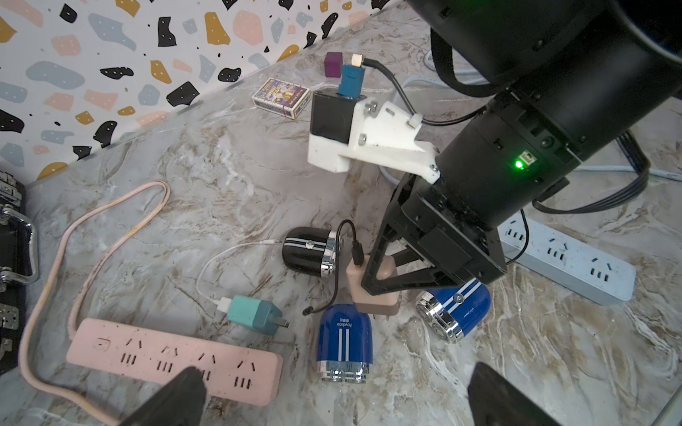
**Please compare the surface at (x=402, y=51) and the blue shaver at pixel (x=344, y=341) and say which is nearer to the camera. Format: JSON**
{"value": "blue shaver at pixel (x=344, y=341)"}

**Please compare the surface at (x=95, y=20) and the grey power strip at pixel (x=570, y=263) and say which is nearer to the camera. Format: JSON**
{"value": "grey power strip at pixel (x=570, y=263)"}

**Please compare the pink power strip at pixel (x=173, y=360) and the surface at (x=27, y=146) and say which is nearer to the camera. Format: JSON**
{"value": "pink power strip at pixel (x=173, y=360)"}

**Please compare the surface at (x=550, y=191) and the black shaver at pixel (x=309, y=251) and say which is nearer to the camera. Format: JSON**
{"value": "surface at (x=550, y=191)"}

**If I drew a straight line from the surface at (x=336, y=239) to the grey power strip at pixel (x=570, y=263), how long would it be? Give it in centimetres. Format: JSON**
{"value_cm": 25.5}

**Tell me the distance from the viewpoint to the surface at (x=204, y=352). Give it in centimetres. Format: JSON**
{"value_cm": 26.0}

